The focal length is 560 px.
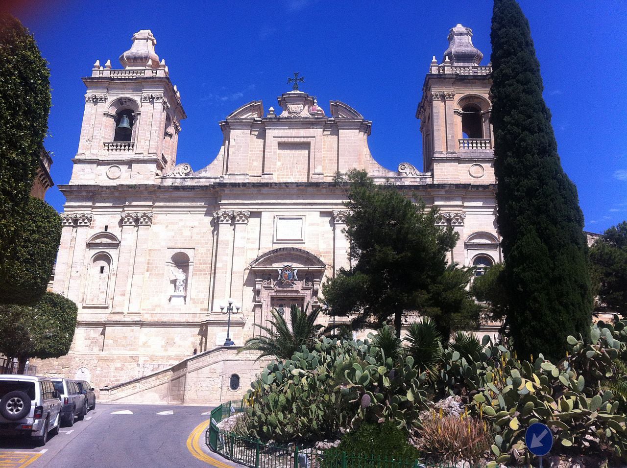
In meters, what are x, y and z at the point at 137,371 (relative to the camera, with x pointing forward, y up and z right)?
(27.83, -6.81, -8.70)

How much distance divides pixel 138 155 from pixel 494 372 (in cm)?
2552

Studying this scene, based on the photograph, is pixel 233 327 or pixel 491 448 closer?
pixel 491 448

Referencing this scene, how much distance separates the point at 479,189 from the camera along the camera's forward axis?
1208 inches

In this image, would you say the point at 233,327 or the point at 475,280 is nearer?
the point at 475,280

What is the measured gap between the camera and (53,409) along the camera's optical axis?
45.1 ft

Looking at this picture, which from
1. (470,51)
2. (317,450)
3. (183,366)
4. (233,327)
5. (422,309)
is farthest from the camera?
(470,51)

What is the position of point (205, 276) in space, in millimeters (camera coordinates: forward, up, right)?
(30344, -2316, -5835)

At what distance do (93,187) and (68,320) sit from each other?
8.22 m

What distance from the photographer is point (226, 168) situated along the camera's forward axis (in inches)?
1271

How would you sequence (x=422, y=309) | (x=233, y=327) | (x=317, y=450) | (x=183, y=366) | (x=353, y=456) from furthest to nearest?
(x=233, y=327)
(x=183, y=366)
(x=422, y=309)
(x=317, y=450)
(x=353, y=456)

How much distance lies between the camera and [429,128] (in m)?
34.5

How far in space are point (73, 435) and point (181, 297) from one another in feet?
51.7

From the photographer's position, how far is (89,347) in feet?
95.3

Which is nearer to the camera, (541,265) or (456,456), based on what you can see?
(456,456)

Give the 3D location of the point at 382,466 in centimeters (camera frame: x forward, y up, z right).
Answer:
(952, -395, 117)

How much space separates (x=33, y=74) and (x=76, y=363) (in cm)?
1923

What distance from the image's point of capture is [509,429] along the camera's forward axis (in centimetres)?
1065

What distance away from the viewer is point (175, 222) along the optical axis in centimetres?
3147

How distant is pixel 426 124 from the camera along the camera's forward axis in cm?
3538

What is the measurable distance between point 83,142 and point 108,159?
2.07m

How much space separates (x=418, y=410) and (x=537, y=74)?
10.1m

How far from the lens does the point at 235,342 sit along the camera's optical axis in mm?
28078
